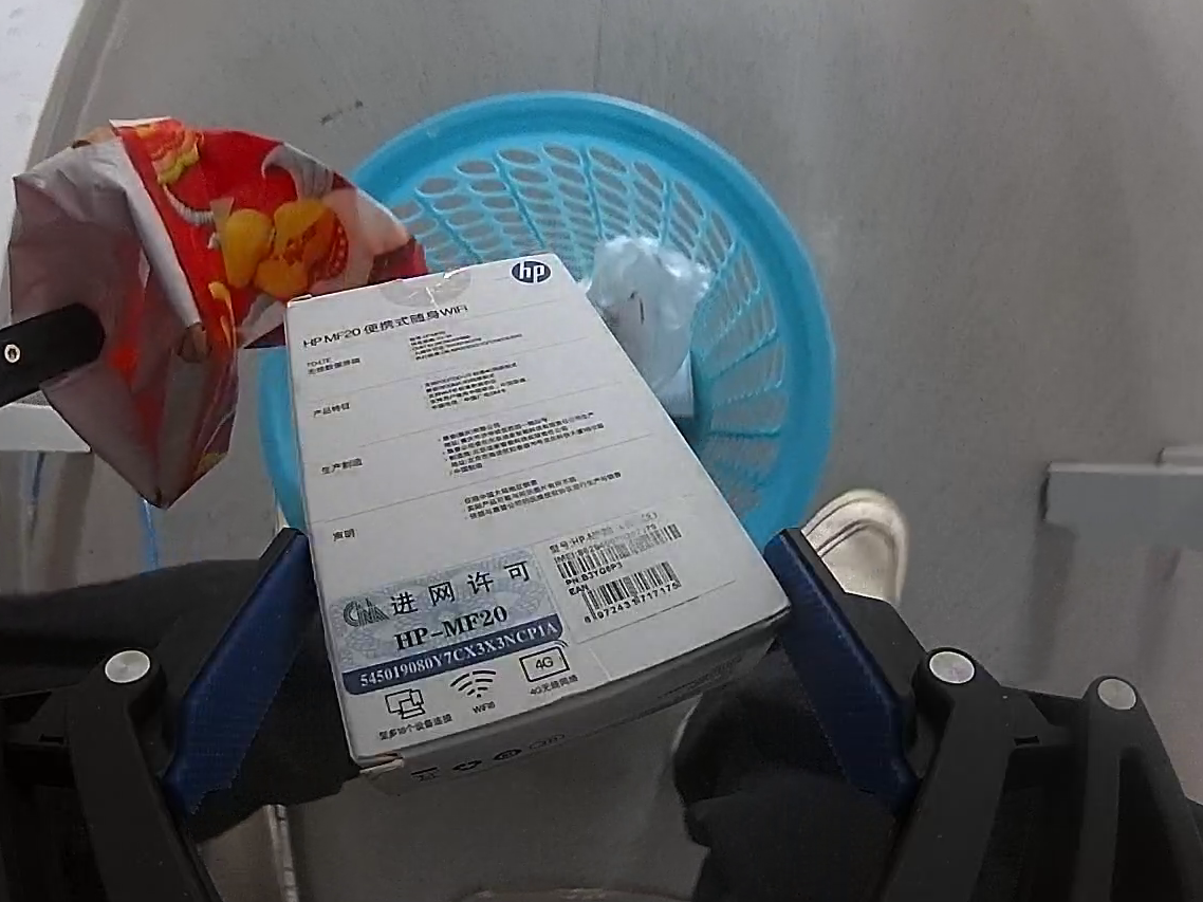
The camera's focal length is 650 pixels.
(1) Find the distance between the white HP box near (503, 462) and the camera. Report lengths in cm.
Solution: 12.6 cm
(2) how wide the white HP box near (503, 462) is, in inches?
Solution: 3.0 in
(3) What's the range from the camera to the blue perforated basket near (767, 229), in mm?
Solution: 268 mm
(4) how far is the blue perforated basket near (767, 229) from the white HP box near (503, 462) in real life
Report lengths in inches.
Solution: 7.7 in
